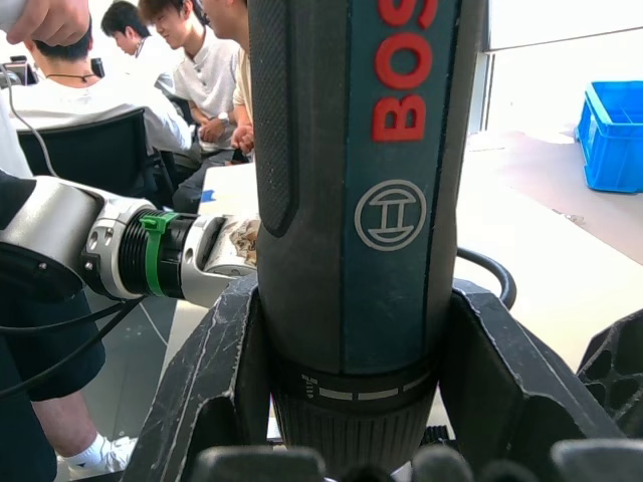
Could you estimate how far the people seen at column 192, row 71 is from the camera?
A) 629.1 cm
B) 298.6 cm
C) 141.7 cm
C
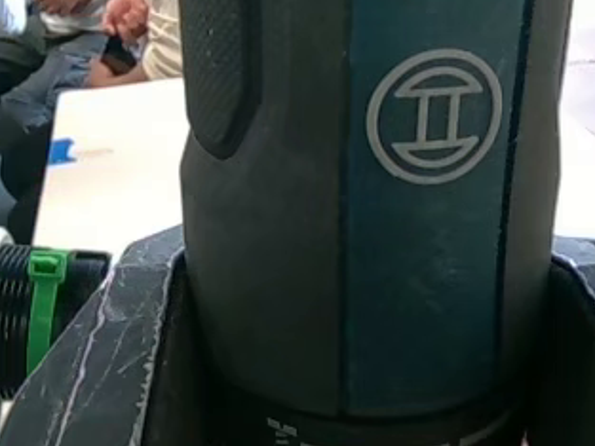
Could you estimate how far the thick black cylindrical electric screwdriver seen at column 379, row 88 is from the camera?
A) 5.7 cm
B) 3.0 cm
A
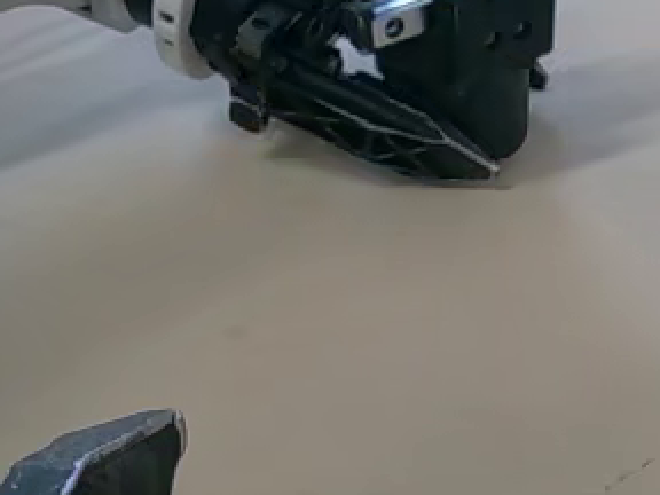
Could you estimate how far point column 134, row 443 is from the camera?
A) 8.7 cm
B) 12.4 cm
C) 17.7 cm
A
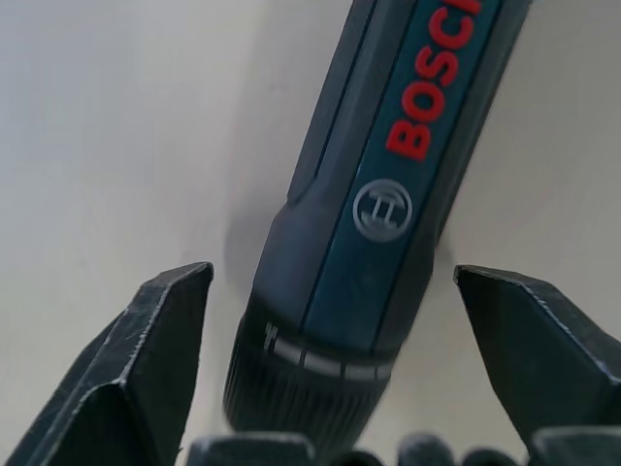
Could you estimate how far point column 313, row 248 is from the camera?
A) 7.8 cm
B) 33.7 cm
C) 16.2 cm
A
